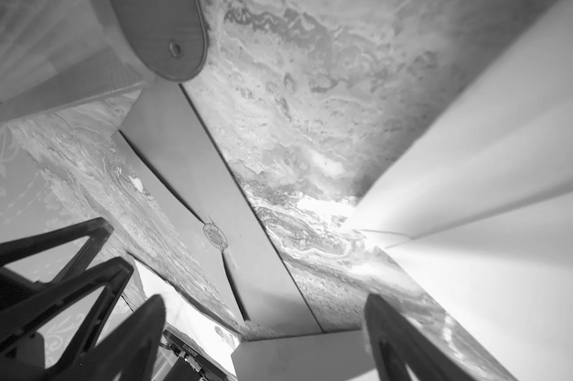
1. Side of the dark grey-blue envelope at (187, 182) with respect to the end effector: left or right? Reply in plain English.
Going by the photo, left.
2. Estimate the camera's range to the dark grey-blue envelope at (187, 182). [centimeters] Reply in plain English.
About 17.1 centimeters from the camera.
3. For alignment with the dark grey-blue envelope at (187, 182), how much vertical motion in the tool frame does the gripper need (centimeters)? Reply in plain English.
The dark grey-blue envelope at (187, 182) is 1.2 centimeters up.
